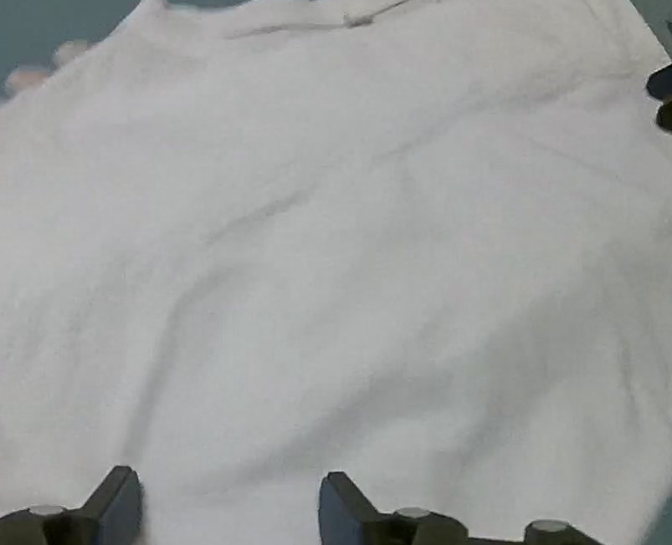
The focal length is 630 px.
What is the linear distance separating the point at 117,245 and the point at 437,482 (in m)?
0.128

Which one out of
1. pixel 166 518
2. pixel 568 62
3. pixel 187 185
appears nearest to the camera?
pixel 166 518

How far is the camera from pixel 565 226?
10.42 inches

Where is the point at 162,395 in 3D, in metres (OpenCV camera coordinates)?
(-0.050, 0.036, 0.175)

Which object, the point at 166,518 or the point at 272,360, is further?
the point at 272,360

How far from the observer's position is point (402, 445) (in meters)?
0.188

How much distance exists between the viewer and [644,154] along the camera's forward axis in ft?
1.049

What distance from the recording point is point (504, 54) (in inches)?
12.66

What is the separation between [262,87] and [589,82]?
0.674 feet

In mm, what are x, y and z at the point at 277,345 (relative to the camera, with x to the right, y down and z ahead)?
(-18, 23, 194)

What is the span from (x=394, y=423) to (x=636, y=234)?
17.1cm

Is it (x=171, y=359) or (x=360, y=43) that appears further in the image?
(x=360, y=43)

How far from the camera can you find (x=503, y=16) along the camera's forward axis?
1.132 ft

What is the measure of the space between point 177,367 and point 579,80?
0.285 metres

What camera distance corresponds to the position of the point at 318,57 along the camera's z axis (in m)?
0.274

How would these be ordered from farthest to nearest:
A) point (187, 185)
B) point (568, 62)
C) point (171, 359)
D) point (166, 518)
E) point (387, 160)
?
point (568, 62), point (387, 160), point (187, 185), point (171, 359), point (166, 518)

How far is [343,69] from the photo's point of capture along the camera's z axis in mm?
274

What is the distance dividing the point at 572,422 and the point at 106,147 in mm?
199

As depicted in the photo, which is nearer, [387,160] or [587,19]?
[387,160]

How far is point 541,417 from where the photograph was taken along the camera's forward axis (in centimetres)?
21.2

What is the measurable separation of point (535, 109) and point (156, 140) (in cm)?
19.1

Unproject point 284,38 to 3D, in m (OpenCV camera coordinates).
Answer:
(-0.020, -0.109, 0.275)

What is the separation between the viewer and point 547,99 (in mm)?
313
